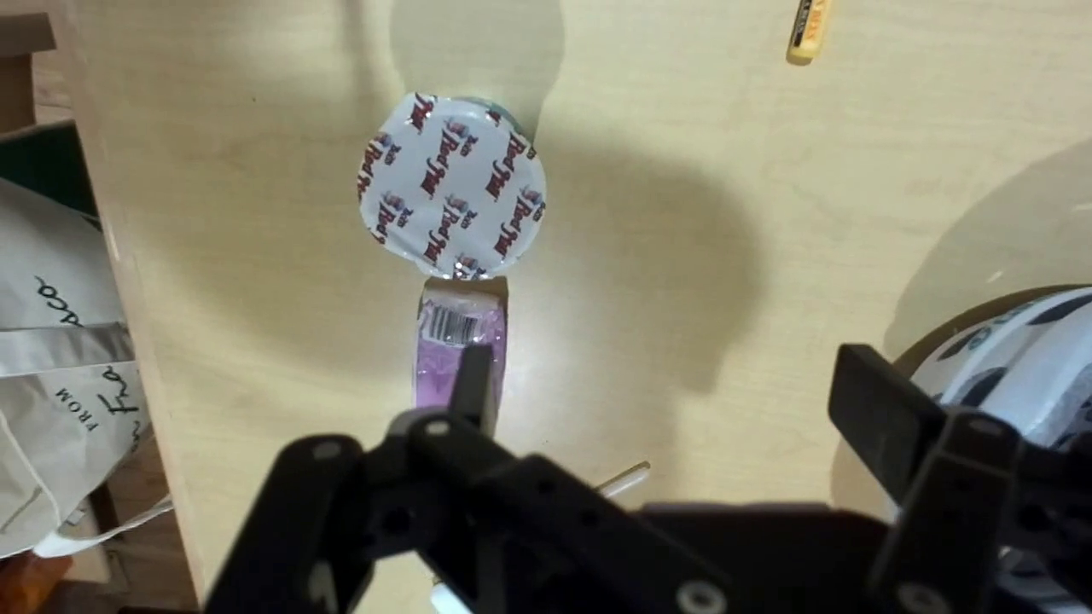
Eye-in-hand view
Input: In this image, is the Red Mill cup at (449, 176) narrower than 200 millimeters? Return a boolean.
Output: True
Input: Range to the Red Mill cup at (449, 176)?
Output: 317 millimeters
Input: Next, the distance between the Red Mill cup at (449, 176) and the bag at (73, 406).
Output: 403 millimeters
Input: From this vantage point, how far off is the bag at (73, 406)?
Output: 500 millimeters
